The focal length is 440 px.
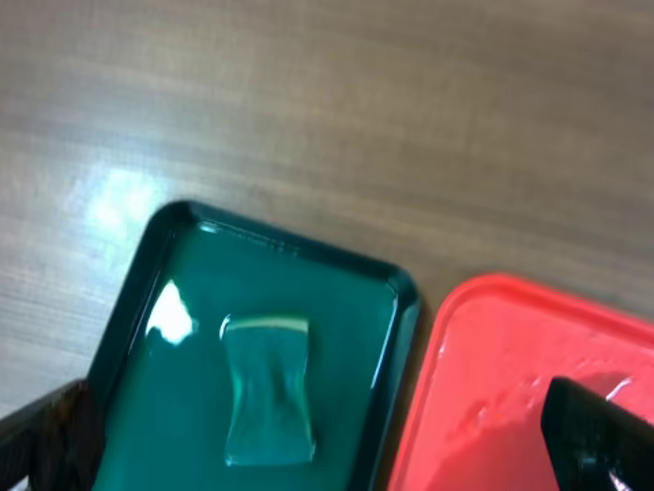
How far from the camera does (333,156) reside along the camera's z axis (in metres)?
0.352

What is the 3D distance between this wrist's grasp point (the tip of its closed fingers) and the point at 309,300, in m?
0.227

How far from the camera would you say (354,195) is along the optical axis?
346mm

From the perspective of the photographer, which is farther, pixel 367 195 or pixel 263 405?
pixel 367 195

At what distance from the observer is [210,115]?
1.163 ft

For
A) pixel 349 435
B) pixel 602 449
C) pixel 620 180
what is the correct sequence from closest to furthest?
pixel 602 449 < pixel 349 435 < pixel 620 180

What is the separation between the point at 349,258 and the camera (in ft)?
1.063

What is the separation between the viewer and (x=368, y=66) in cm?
37.1

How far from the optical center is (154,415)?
0.301m

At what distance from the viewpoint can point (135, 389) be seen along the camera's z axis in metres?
0.303

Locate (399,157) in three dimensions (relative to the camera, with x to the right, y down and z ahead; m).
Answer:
(0.058, -0.070, 0.355)

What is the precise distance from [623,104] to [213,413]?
414 mm

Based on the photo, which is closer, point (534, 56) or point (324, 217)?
point (324, 217)

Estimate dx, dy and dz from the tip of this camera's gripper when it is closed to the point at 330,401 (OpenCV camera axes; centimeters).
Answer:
(0.4, 7.5, 21.3)

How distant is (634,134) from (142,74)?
0.413 meters

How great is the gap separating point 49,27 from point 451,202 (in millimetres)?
361

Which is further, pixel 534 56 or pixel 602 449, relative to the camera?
pixel 534 56

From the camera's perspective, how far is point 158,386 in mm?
305

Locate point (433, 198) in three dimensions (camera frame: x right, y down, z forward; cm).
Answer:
(8.4, -3.7, 34.9)

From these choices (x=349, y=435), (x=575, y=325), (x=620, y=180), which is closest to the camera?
(x=349, y=435)

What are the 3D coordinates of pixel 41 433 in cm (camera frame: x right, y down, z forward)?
(-5.0, 3.3, 7.6)

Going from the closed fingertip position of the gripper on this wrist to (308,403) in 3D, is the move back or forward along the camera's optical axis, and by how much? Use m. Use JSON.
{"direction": "forward", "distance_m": 0.212}

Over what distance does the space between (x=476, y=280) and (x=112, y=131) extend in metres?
0.301

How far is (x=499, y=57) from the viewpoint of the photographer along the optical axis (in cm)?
37.9

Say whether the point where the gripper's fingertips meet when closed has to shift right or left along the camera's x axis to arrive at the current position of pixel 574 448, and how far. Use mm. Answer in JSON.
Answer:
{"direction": "right", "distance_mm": 49}

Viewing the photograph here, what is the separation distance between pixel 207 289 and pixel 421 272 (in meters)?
0.159

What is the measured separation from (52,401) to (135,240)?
268 millimetres
